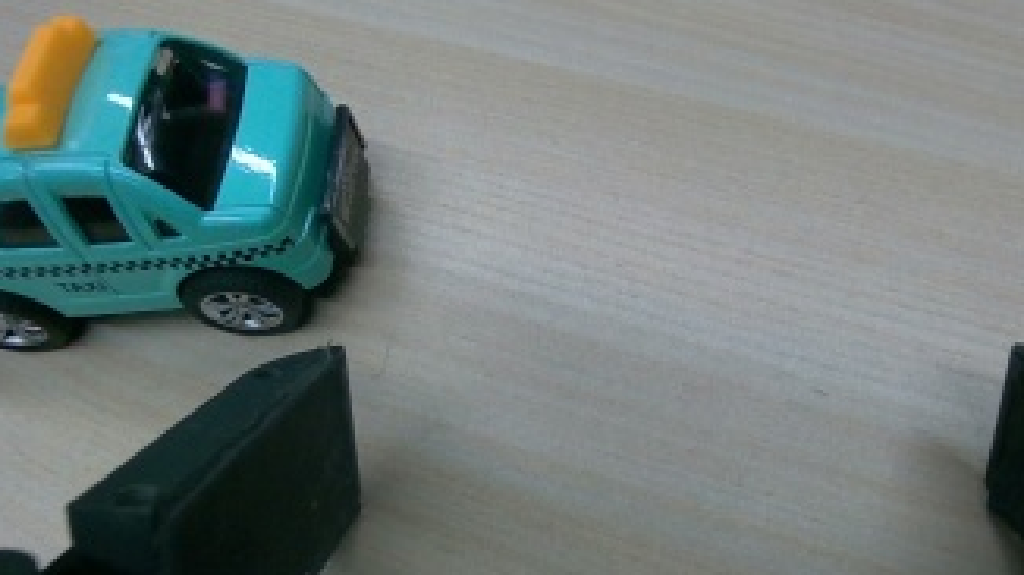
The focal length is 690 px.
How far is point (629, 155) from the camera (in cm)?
12.7
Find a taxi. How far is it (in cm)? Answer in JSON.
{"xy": [146, 183], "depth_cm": 8.6}
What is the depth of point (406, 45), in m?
0.142
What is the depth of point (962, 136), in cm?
12.8
